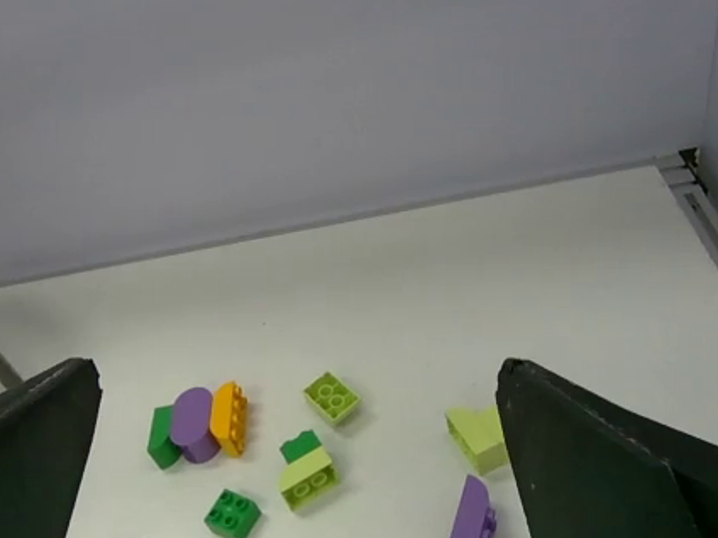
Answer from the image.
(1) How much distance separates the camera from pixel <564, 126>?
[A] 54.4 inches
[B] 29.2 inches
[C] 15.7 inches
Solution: B
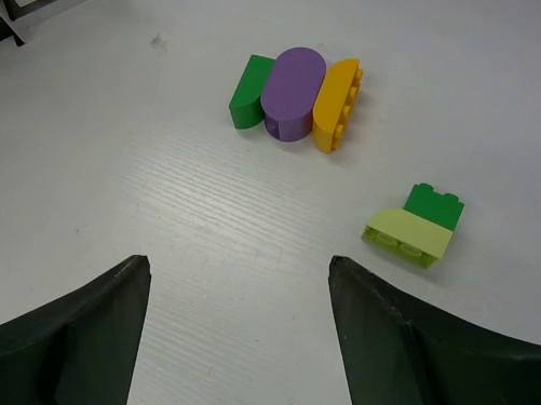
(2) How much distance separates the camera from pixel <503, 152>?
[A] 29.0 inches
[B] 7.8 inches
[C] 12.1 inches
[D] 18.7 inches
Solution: C
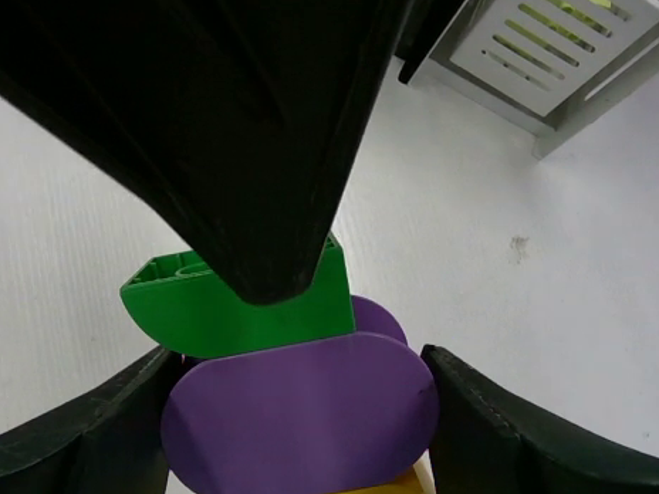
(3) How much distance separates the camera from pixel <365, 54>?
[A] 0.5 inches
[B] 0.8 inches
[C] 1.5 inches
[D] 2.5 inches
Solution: D
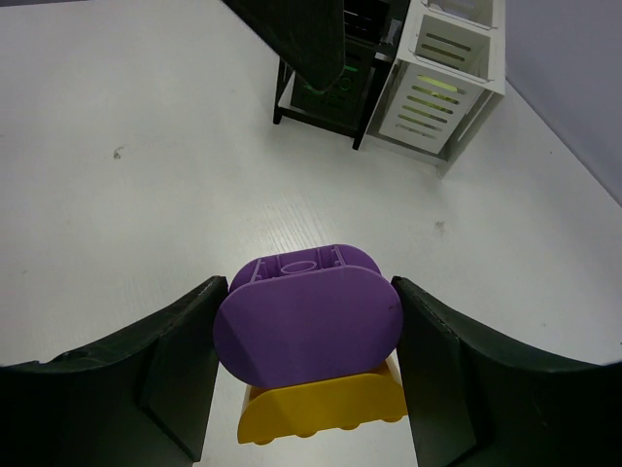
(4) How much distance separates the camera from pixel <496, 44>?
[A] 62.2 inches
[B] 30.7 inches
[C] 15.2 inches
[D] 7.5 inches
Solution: C
